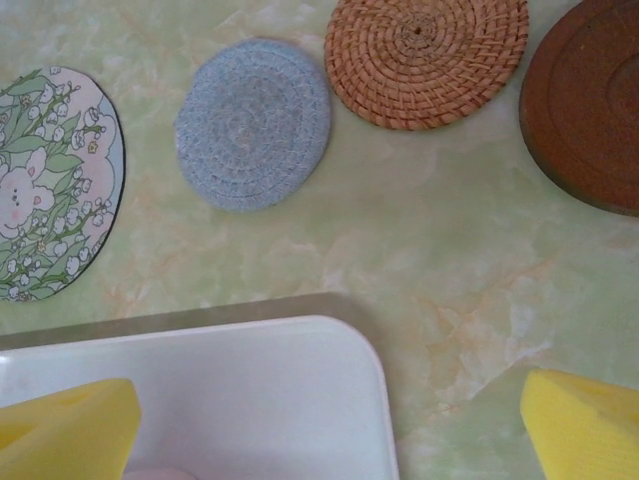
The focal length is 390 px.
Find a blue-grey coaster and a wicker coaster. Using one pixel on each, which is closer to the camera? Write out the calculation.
Blue-grey coaster: pixel (254, 119), depth ≈ 23.4 cm
Wicker coaster: pixel (413, 65), depth ≈ 20.8 cm
Comparison: 20.8 < 23.4
Answer: wicker coaster
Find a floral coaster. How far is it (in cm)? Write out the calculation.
Pixel: (61, 135)
Edges: (61, 68), (61, 288)
Span in pixels = 288 − 68 = 220 px
Physical span ≈ 16.9 cm
Depth = focal length × physical span ÷ span in pixels = 390 × 16.9 ÷ 220 = 30.0 cm
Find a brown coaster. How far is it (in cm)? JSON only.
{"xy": [580, 90], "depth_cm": 17.9}
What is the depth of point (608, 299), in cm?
17.3
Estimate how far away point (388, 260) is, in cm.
20.5
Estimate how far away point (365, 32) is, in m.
0.219
